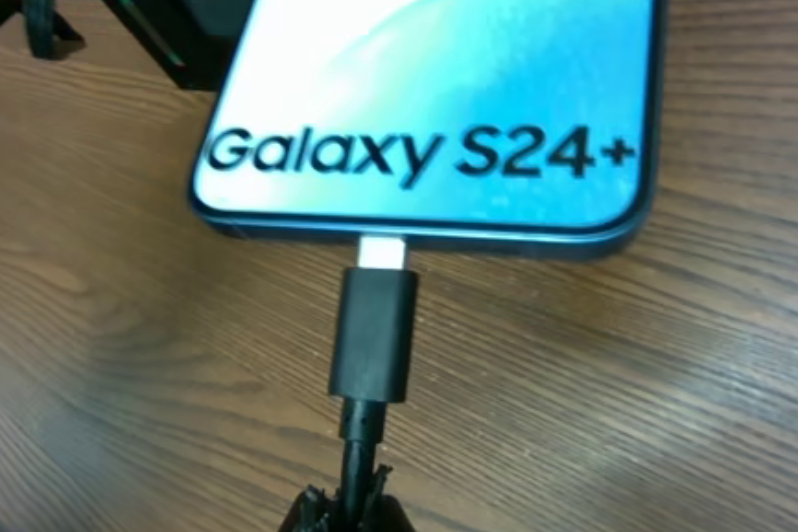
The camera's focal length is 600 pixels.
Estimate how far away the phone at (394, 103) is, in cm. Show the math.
Actual span ≈ 7.5 cm
Edges: (220, 93), (656, 119)
Span in pixels = sqrt((656 - 220)^2 + (119 - 93)^2) = 437 px
Depth = focal length * actual span / span in pixels = 600 * 7.5 / 437 = 10.3 cm
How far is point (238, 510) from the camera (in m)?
0.329
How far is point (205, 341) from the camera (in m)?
0.368
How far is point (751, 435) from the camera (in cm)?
22.0
